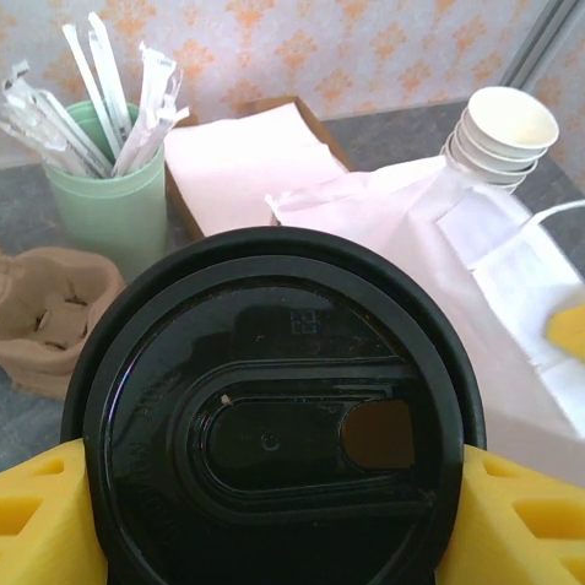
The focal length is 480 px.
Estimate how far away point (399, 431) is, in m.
0.089
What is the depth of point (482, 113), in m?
0.461
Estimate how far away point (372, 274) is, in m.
0.097
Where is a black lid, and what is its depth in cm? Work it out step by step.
Pixel: (275, 405)
Endpoints: (66, 406), (480, 409)
Apparent size = sqrt((480 - 66)**2 + (409 - 406)**2) = 414 px
Physical size ~ 7.9 cm
Depth = focal length * physical size / apparent size = 480 * 7.9 / 414 = 9.2 cm
